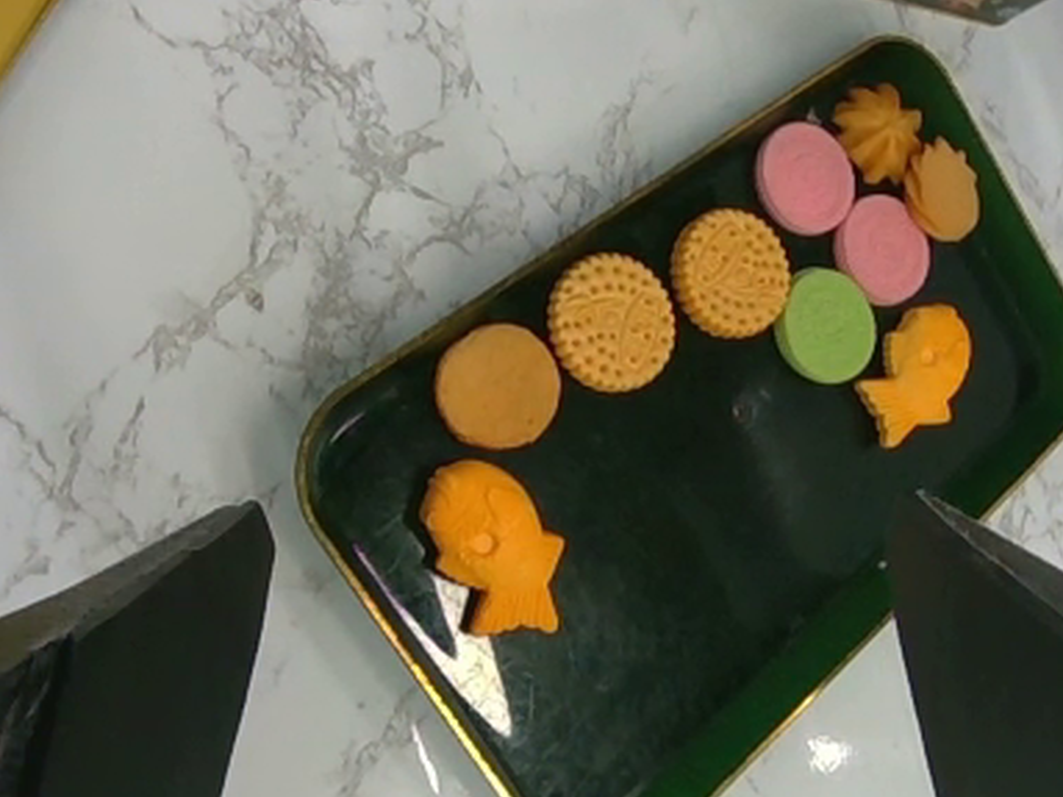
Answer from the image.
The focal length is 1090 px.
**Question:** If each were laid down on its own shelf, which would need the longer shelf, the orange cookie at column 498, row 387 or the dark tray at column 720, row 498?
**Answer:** the dark tray

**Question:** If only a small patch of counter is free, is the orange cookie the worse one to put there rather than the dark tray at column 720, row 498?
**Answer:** no

